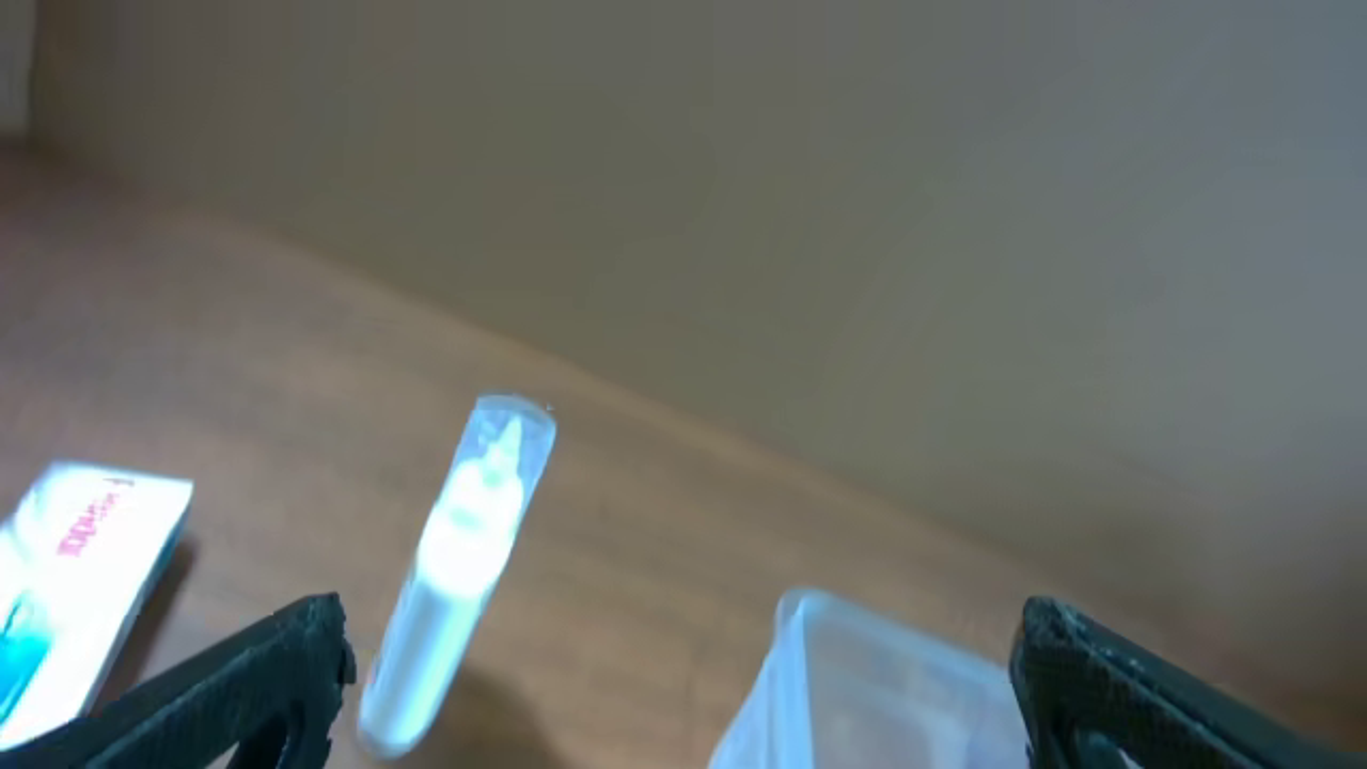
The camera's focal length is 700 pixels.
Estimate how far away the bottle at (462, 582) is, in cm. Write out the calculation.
True size ≈ 2.7 cm
Edges: (414, 563), (490, 593)
Size in pixels = sqrt((490 - 414)^2 + (593 - 563)^2) = 82 px
Depth = focal length * true size / size in pixels = 700 * 2.7 / 82 = 23.0 cm
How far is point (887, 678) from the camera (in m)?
0.30
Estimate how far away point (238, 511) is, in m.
0.33
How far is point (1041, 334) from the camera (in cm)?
58.8
